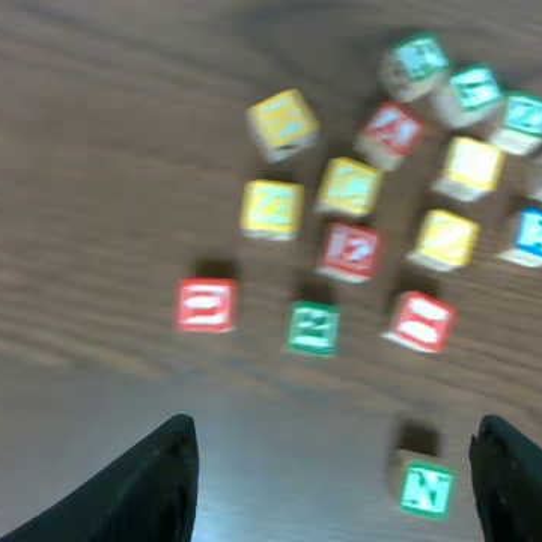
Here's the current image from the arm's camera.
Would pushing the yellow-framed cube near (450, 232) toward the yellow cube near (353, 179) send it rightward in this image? no
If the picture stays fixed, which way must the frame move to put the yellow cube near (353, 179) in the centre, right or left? right
